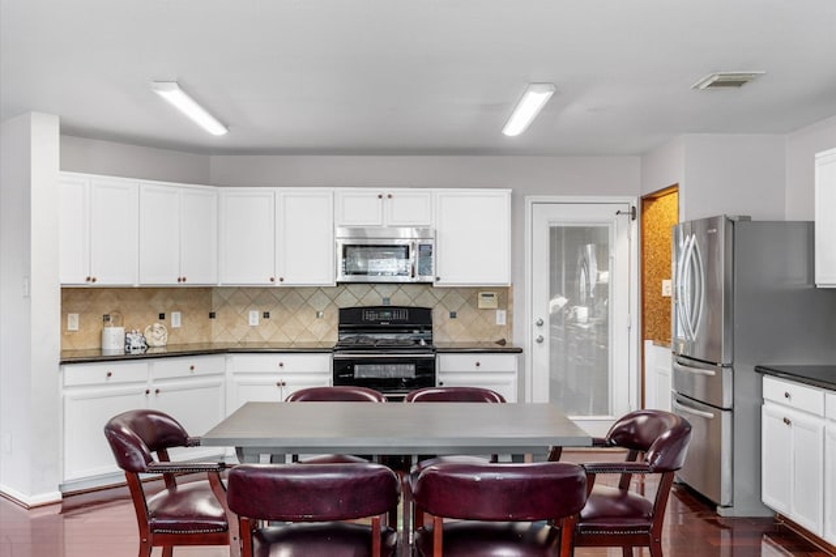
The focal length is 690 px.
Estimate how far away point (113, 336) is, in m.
5.109
